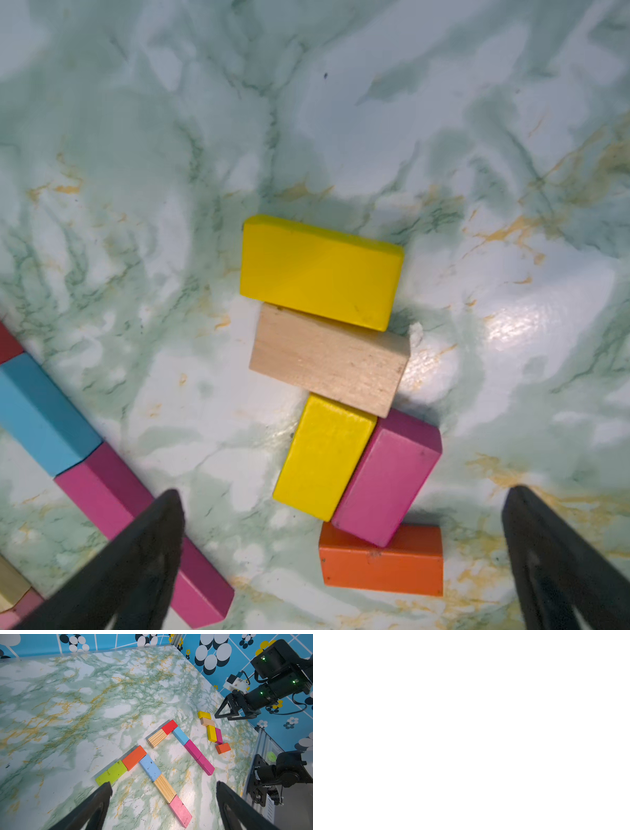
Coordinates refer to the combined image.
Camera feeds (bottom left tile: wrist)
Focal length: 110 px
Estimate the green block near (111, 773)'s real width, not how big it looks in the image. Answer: My estimate is 3.0 cm.
